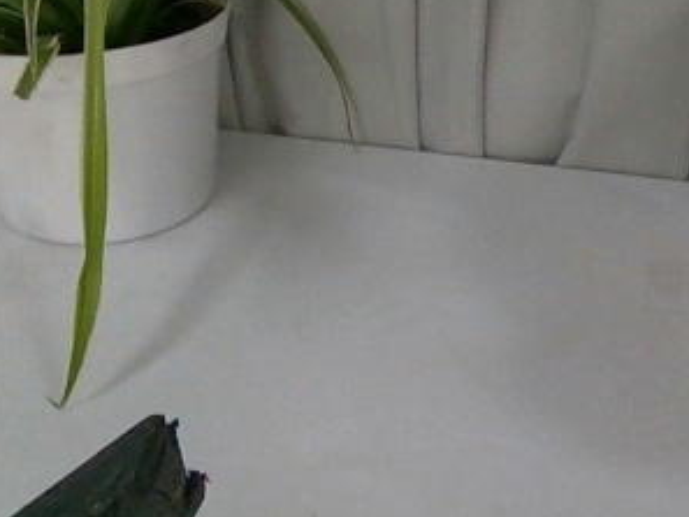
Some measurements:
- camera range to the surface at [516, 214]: 636 mm.
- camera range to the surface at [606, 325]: 523 mm.
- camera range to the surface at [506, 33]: 633 mm.
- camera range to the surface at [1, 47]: 535 mm.
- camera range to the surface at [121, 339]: 522 mm.
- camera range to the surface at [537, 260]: 587 mm.
